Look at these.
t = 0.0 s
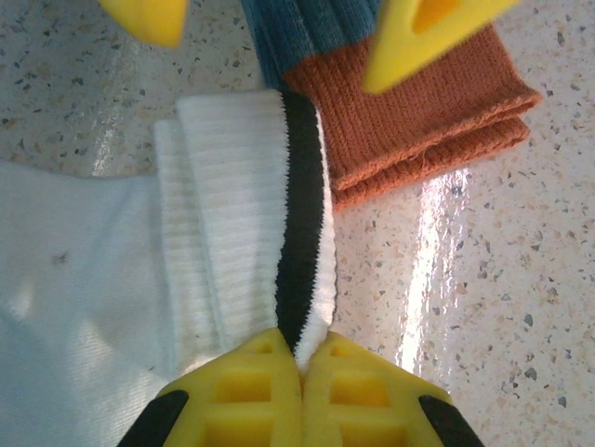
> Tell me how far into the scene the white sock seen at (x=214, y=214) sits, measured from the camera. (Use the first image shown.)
Around 8.9 centimeters.
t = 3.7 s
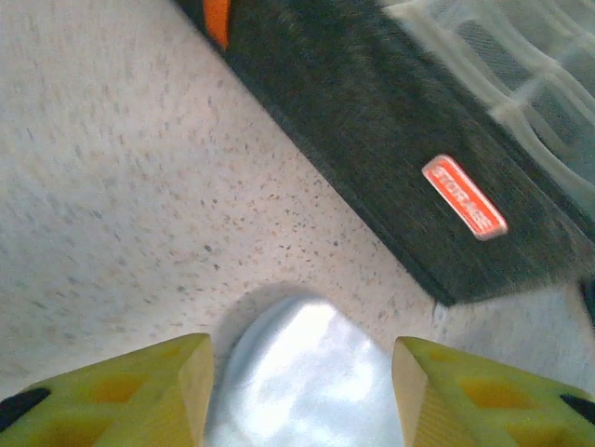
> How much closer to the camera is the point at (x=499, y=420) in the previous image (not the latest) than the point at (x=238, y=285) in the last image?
9.0 centimeters.
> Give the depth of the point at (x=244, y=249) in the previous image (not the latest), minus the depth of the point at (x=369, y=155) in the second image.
-11.9 centimeters.
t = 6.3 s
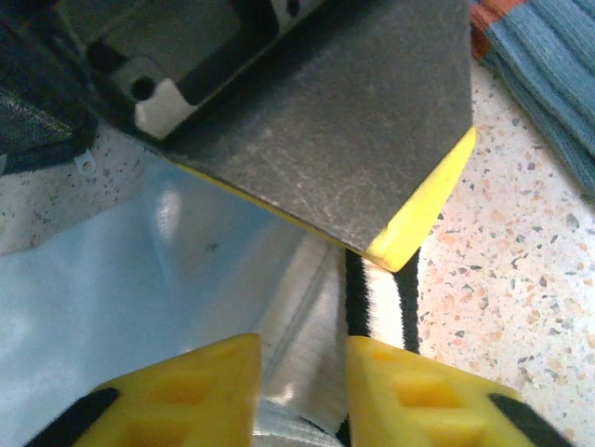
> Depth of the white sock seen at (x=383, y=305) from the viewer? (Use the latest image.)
Around 10.7 centimeters.
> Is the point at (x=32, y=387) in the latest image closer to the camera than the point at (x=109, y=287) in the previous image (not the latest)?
Yes.
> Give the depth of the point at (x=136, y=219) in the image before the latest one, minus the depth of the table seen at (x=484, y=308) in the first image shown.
8.2 centimeters.
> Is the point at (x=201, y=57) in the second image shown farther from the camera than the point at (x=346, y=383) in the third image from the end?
Yes.
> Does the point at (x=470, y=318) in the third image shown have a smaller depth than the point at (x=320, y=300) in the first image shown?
No.
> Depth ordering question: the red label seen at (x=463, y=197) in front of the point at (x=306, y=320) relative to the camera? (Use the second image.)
Yes.
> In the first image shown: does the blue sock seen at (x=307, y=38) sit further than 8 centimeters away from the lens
Yes.
